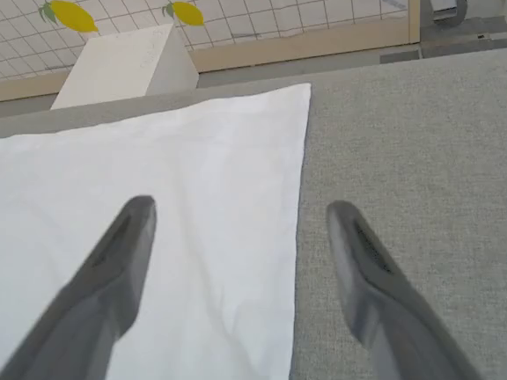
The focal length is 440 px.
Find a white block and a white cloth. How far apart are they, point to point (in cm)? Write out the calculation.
White block: at (132, 64), depth ≈ 86.9 cm
White cloth: at (210, 155), depth ≈ 32.7 cm
Gap across the image ≈ 26.6 cm
Depth gap = 86.9 - 32.7 = 54.2 cm
Total distance = sqrt(gap across the image^2 + depth gap^2) = sqrt(26.6^2 + 54.2^2) = 60.4 cm
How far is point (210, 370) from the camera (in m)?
0.225
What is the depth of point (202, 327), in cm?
24.1
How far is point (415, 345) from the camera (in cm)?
7.0
